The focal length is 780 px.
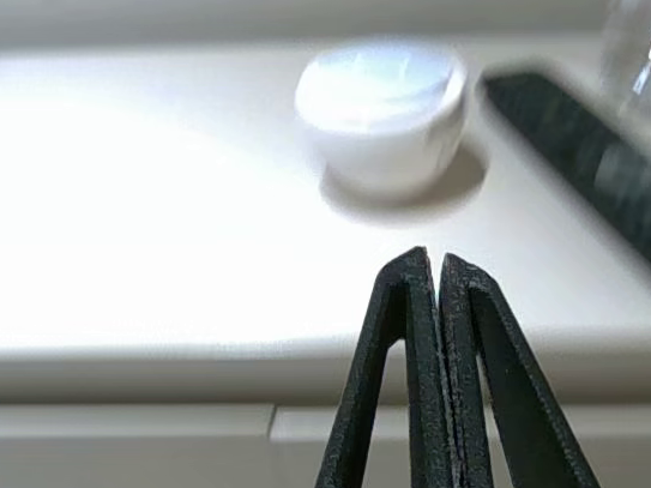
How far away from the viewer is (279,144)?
432mm

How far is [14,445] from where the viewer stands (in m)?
0.348

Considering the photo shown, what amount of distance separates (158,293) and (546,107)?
0.221 meters

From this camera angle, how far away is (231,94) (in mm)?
478

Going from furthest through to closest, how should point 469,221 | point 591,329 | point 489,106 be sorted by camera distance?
point 489,106
point 469,221
point 591,329

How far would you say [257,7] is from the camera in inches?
21.65

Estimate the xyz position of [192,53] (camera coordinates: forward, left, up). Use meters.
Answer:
(0.524, 0.086, 0.123)

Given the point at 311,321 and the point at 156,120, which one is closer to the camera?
the point at 311,321

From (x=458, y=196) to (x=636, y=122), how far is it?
0.383 feet

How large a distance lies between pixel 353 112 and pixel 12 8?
0.324 meters

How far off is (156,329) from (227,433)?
0.177 ft

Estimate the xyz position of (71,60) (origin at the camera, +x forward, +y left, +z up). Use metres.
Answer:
(0.530, 0.165, 0.119)

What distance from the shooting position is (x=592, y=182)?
0.362m

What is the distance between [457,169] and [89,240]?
186mm

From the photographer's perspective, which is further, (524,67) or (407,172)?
(524,67)

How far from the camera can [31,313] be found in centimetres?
34.9

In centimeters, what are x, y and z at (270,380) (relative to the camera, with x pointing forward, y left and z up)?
(33.0, 2.3, -5.8)

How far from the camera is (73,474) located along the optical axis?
35.9 cm

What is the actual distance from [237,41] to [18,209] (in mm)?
223

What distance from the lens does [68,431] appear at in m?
0.343

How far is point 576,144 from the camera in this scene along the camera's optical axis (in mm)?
385

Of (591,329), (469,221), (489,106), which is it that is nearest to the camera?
(591,329)
